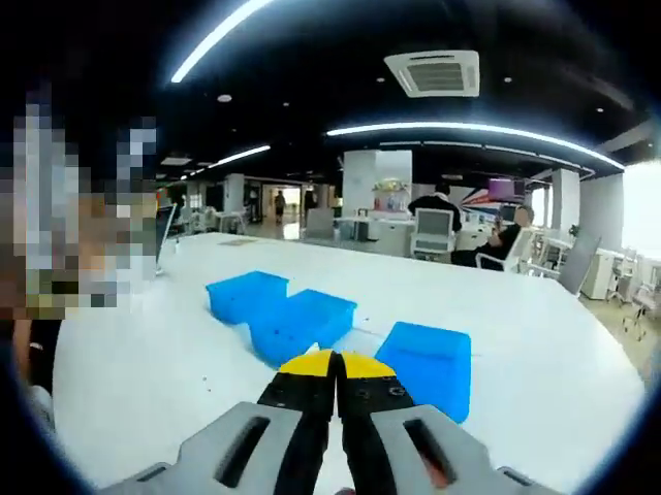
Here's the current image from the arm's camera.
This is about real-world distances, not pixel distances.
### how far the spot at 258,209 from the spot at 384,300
471.3cm

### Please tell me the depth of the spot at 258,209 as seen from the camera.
474.0cm

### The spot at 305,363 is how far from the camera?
9.2cm

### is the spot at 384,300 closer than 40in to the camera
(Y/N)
Y

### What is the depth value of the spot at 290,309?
40.5cm

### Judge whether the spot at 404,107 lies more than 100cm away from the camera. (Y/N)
Y

